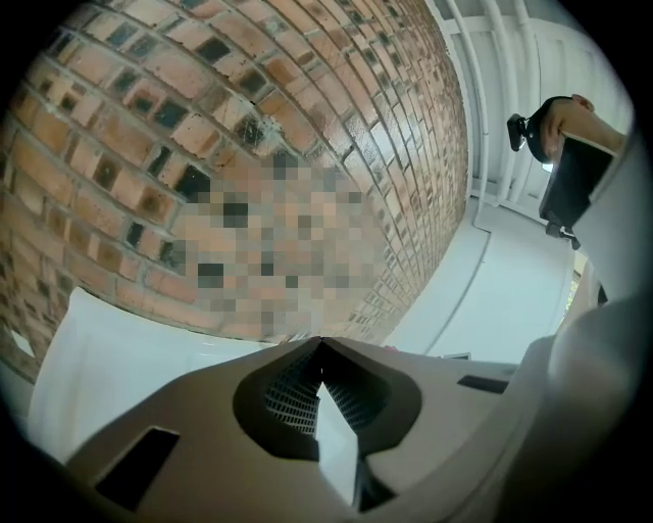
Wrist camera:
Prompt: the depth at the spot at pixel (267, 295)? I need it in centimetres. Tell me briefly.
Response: About 35.9 cm from the camera.

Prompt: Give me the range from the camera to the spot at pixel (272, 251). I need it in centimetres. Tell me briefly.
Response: About 31.6 cm.

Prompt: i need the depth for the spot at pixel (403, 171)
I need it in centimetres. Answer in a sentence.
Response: I'd say 44.0 cm.

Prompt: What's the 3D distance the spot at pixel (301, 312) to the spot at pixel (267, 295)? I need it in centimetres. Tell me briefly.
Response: ~14.3 cm

